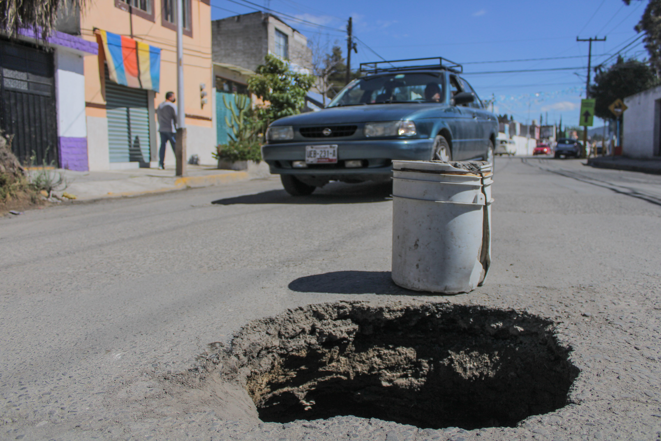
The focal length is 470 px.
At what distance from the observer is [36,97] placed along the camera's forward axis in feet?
31.9

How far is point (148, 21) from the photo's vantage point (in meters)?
12.9

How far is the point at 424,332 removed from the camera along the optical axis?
237 cm

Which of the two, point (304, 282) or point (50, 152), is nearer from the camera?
point (304, 282)

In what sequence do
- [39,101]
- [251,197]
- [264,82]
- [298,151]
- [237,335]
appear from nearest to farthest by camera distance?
[237,335] < [298,151] < [251,197] < [39,101] < [264,82]

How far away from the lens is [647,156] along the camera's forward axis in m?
23.9

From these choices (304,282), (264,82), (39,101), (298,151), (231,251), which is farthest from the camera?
(264,82)

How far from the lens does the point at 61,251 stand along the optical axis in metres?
3.69

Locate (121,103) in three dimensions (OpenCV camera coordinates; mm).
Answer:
(-5436, -3028, 12156)

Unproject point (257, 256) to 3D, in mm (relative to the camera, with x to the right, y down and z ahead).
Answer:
(-544, 264, 3475)

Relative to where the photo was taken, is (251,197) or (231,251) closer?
(231,251)

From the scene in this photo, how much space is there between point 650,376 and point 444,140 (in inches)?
169

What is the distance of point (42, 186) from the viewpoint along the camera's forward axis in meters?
6.52

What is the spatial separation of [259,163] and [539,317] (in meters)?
9.52

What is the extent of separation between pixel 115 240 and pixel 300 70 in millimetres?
28353

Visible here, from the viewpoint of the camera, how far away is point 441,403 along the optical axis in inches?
88.4

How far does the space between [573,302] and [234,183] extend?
26.3 ft

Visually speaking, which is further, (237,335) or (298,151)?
(298,151)

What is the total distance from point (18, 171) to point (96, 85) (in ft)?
18.4

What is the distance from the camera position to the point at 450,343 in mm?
2326

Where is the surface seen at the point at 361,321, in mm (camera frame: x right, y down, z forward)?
(161, 515, 2395)

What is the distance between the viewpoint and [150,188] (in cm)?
805

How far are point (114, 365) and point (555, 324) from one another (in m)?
1.90
